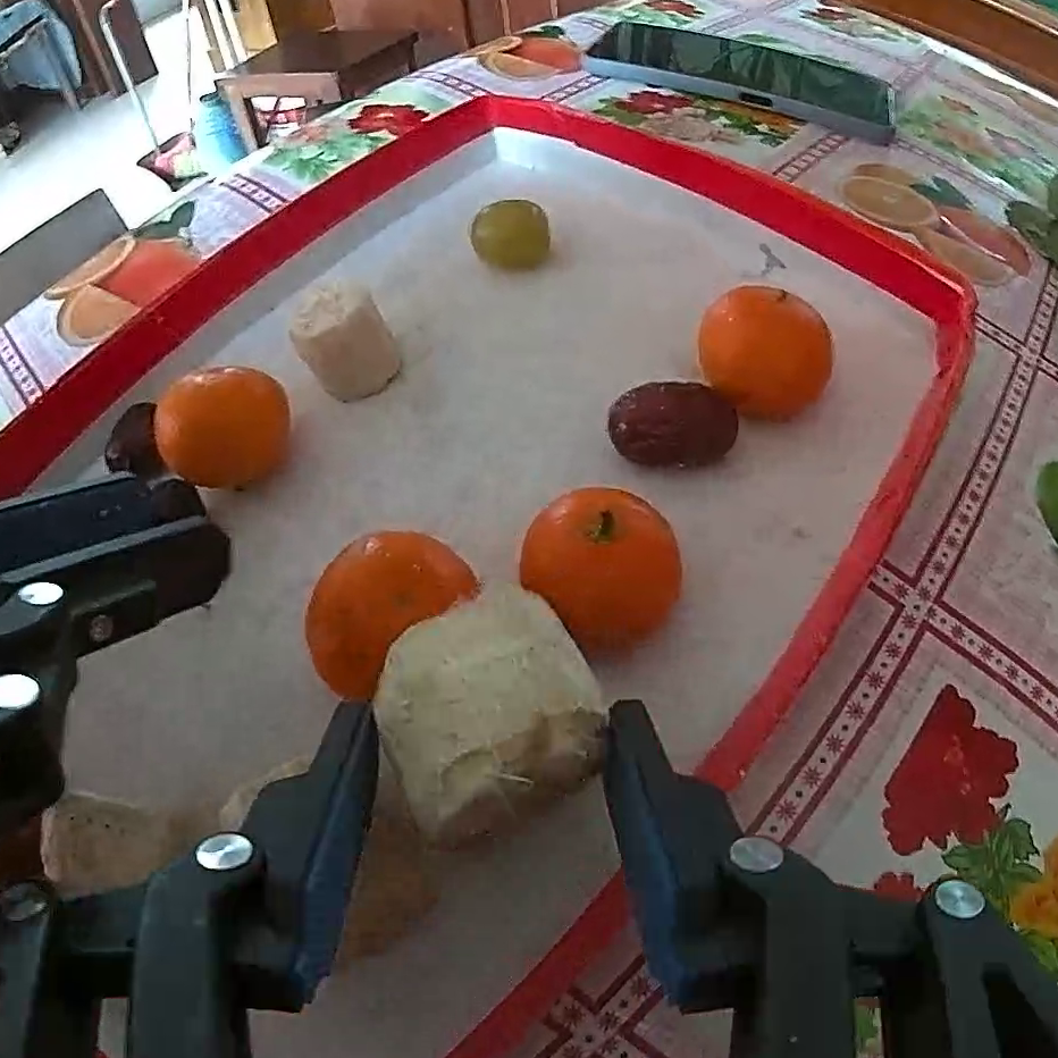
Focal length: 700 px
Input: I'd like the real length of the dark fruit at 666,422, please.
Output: 32 millimetres
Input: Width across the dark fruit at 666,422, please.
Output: 21 millimetres
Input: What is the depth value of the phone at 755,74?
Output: 280 millimetres
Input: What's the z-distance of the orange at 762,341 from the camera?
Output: 158 millimetres
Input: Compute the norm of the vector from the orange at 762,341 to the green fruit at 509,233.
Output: 91 millimetres
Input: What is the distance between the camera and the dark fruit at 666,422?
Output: 161 millimetres
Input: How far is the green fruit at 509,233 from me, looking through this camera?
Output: 205 millimetres
